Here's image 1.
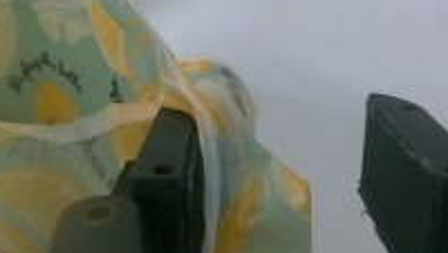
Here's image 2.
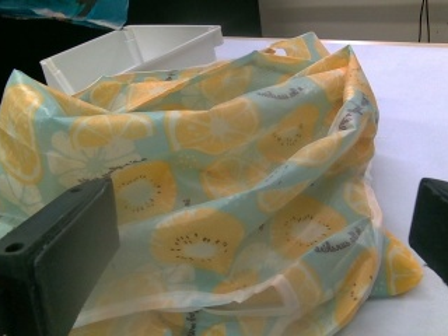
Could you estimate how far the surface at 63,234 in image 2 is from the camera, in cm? about 6.4 cm
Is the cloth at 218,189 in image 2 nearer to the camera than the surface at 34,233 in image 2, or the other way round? the surface at 34,233 in image 2
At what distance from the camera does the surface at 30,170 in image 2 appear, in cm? about 14.6 cm
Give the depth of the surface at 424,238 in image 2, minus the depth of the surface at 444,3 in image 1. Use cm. -22.6 cm
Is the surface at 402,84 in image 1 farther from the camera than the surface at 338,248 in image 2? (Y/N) Y
